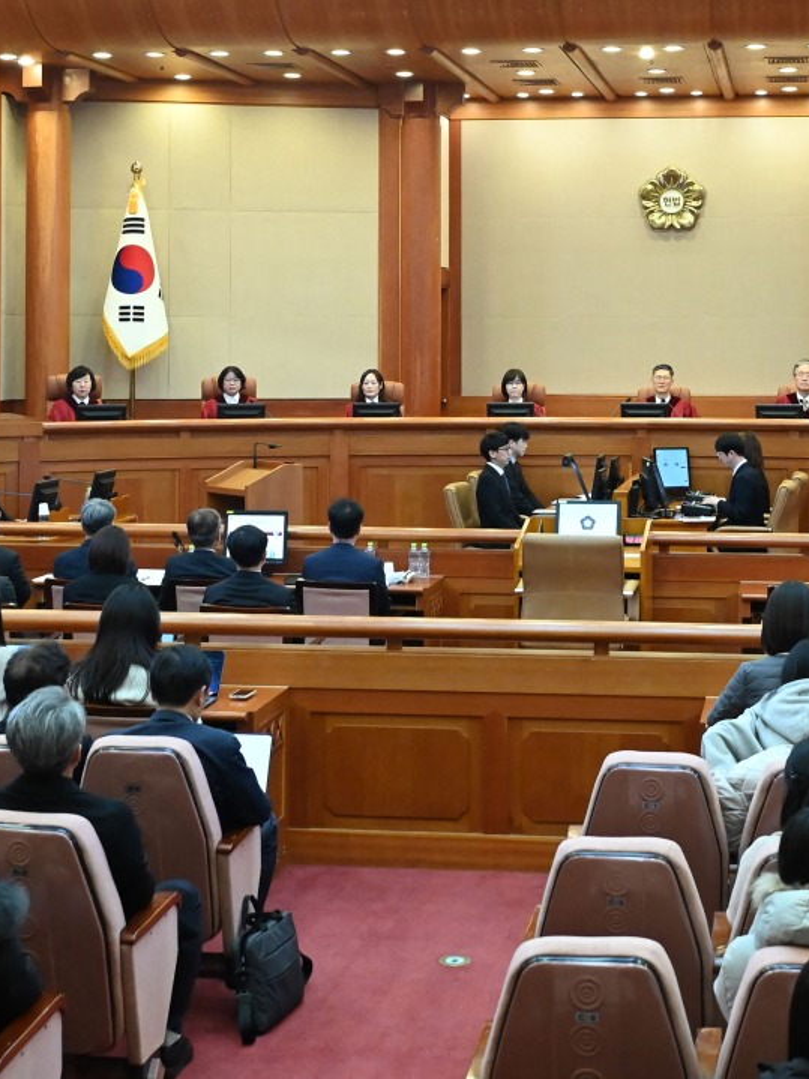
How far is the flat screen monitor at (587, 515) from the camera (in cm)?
914.1
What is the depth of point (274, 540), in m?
8.586
